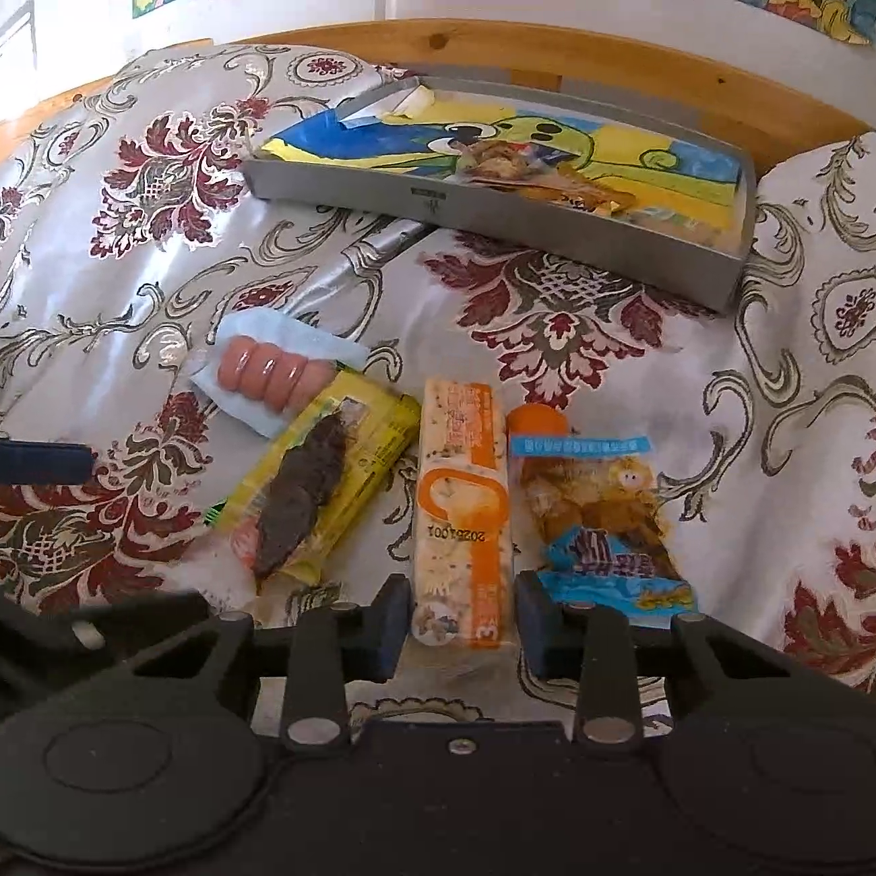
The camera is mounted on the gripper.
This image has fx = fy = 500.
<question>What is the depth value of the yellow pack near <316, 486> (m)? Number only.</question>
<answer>0.206</answer>
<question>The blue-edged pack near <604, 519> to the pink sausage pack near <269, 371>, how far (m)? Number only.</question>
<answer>0.182</answer>
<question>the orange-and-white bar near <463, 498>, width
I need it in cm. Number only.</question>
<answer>2.8</answer>
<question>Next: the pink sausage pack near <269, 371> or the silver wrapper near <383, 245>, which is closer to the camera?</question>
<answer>pink sausage pack</answer>
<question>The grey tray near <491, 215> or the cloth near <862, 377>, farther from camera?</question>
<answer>grey tray</answer>
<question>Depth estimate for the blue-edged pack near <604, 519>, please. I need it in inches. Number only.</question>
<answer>7.6</answer>
